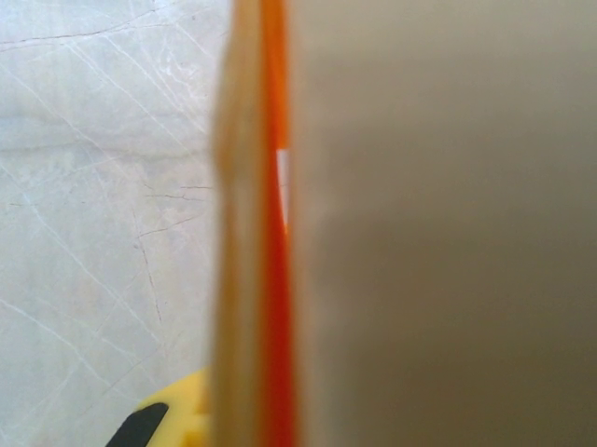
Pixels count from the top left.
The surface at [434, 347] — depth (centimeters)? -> 10.6 centimeters
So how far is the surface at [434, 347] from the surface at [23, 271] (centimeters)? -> 12.5 centimeters
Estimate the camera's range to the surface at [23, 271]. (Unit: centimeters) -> 11.0 centimeters
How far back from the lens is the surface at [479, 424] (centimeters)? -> 10.1 centimeters
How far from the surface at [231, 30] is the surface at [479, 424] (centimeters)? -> 15.3 centimeters
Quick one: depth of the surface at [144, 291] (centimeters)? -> 11.0 centimeters
